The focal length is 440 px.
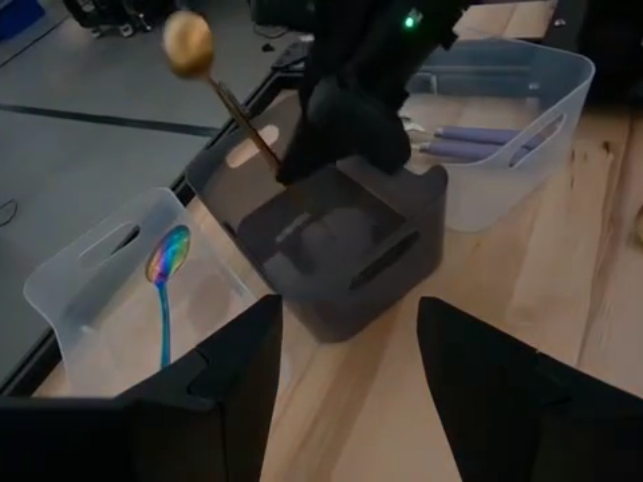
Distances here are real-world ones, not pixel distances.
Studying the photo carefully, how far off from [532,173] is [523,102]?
11.8cm

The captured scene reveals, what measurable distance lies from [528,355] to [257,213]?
373 millimetres

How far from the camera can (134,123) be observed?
99.41 inches

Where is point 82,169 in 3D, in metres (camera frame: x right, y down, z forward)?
(-1.318, -0.395, 2.367)

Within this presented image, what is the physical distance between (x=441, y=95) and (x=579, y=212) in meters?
0.20

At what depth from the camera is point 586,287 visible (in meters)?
0.29

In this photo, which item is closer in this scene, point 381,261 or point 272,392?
point 272,392

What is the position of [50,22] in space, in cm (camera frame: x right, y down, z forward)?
(-282.2, -227.8, 445.6)

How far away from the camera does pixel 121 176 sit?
2.20m

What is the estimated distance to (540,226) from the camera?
0.33 m

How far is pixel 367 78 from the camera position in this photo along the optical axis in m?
0.23

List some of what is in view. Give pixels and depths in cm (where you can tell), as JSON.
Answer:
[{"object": "iridescent spoon", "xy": [165, 257], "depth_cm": 36.7}, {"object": "gold spoon", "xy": [188, 43]}, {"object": "dark bin", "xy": [342, 261]}]

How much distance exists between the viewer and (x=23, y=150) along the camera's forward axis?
275.5 centimetres

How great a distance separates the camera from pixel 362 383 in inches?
11.66

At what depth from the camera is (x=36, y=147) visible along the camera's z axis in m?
2.72

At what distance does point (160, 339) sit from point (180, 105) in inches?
94.00

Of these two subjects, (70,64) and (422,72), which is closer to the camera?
(422,72)

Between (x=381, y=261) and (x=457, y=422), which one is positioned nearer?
(x=457, y=422)
